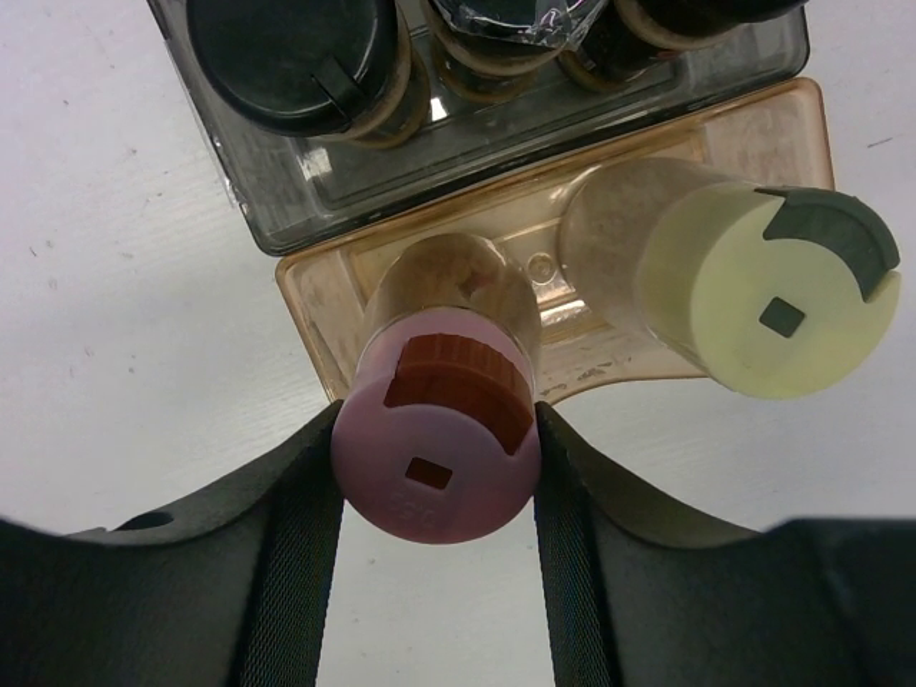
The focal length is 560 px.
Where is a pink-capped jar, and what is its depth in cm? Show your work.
Pixel: (434, 444)
Endpoints: (352, 388), (534, 388)
Apparent size = 534 − 352 = 182 px
Actual size ≈ 4.1 cm
Depth = focal length × actual size ÷ apparent size = 560 × 4.1 ÷ 182 = 12.6 cm
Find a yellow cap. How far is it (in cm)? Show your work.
Pixel: (767, 285)
Endpoints: (757, 395), (777, 188)
Apparent size = √((777 − 757)² + (395 − 188)²) = 208 px
Actual size ≈ 4.5 cm
Depth = focal length × actual size ÷ apparent size = 560 × 4.5 ÷ 208 = 12.1 cm
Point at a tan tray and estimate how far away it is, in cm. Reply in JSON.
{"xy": [765, 136], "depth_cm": 17.1}
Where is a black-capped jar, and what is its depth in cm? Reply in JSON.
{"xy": [329, 70], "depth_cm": 10.5}
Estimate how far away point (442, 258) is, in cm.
18.2
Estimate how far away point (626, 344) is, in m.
0.221
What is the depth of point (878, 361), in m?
0.240
